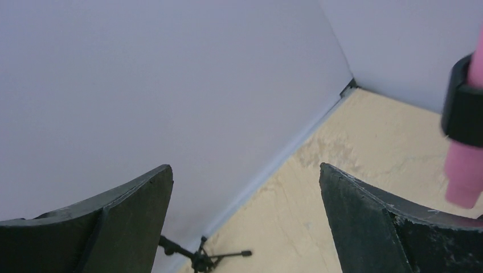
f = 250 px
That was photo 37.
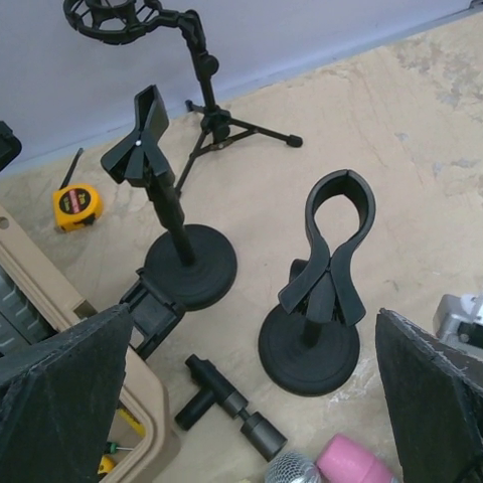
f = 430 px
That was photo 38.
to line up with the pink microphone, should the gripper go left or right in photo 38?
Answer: Right.
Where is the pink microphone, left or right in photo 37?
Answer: Right.
